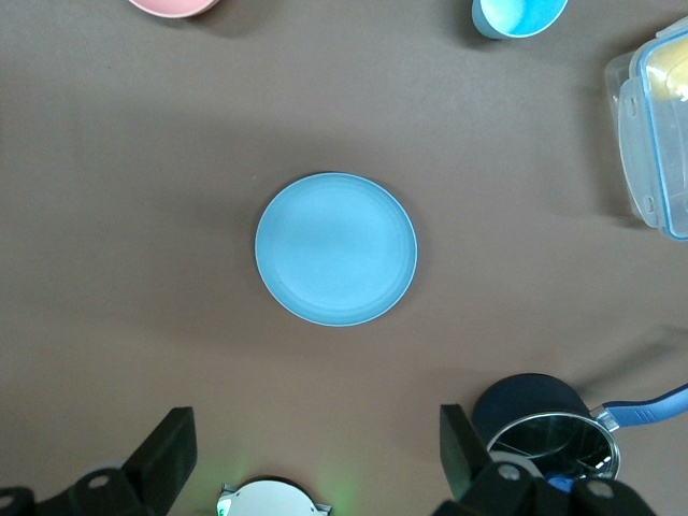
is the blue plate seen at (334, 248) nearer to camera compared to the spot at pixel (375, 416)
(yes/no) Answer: yes
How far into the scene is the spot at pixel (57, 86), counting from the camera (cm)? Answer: 48.4cm
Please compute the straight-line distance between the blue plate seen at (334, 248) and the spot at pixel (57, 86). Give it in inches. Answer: 14.9in
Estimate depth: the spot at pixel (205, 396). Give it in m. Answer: 0.628m
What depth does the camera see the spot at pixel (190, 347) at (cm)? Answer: 59.9cm
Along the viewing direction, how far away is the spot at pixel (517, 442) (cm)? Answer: 58.2cm
